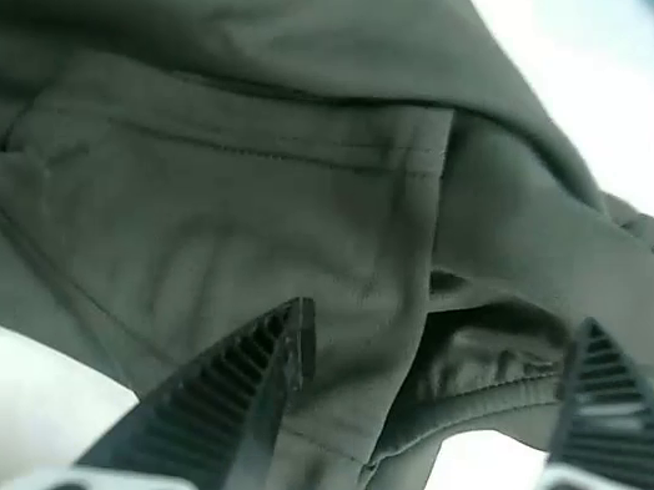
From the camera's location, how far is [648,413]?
89 millimetres

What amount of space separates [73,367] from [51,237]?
0.044 metres

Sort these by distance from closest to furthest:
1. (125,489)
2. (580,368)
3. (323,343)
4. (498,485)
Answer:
(125,489) → (580,368) → (323,343) → (498,485)

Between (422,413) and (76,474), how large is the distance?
4.12 inches

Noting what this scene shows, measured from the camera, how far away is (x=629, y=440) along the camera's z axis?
0.278 feet

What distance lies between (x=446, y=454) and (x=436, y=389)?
4.4 centimetres

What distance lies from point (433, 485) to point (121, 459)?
13.9 cm

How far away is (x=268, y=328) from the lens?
0.119 metres

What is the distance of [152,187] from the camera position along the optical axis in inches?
6.32

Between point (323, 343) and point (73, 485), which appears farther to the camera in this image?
point (323, 343)

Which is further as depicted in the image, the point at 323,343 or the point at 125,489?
the point at 323,343

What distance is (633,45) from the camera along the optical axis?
185mm

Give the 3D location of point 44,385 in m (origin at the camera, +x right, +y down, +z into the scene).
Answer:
(-0.086, 0.043, 0.177)

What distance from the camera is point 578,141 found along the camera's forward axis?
0.185 m

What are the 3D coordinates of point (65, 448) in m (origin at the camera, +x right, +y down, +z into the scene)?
(-0.081, 0.063, 0.179)

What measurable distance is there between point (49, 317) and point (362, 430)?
0.307ft

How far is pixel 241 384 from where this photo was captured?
0.336 feet

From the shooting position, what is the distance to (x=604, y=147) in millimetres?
187

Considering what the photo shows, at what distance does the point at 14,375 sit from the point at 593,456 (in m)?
0.163

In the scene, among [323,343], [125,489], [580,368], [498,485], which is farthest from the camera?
[498,485]

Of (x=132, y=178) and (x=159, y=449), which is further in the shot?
(x=132, y=178)

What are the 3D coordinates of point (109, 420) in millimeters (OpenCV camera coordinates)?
(-68, 55, 180)

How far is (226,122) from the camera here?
0.159 metres
